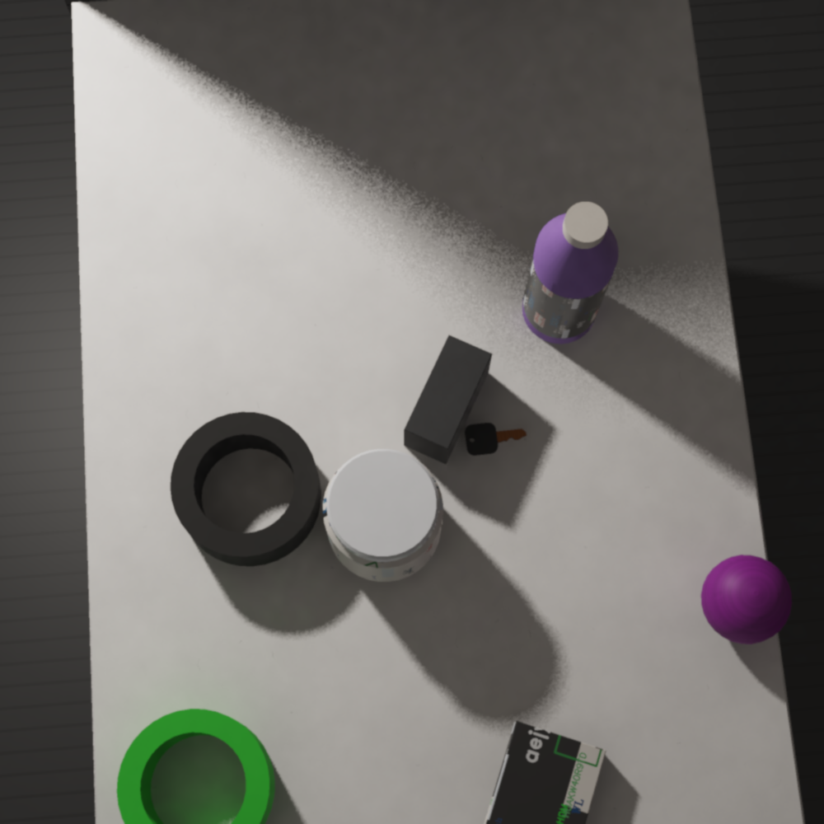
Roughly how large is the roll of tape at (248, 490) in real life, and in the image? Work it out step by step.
True size: about 11.7 cm
Edges: (201, 427), (293, 549)
Size in pixels = sqrt((293 - 201)^2 + (549 - 427)^2) = 153 px
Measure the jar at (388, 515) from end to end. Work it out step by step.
True size: about 8.7 cm
Edges: (323, 515), (442, 515)
Size in pixels = 442 - 323 = 119 px
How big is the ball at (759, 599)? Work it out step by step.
True size: about 6.5 cm
Edges: (701, 599), (791, 599)
Size in pixels = 791 - 701 = 90 px
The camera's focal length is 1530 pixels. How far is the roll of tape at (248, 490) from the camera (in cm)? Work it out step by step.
Depth = focal length * true size / size in pixels = 1530 * 11.7 / 153 = 117.0 cm
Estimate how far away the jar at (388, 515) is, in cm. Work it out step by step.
Depth = focal length * true size / size in pixels = 1530 * 8.7 / 119 = 111.9 cm
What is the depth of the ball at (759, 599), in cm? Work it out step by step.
Depth = focal length * true size / size in pixels = 1530 * 6.5 / 90 = 110.5 cm
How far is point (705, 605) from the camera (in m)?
1.140
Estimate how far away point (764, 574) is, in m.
1.124
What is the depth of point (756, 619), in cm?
111.7
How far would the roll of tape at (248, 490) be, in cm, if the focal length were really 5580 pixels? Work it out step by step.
Depth = focal length * true size / size in pixels = 5580 * 11.7 / 153 = 426.7 cm
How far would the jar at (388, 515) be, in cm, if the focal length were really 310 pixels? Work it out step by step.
Depth = focal length * true size / size in pixels = 310 * 8.7 / 119 = 22.7 cm
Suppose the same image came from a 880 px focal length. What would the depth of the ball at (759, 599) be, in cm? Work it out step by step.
Depth = focal length * true size / size in pixels = 880 * 6.5 / 90 = 63.6 cm
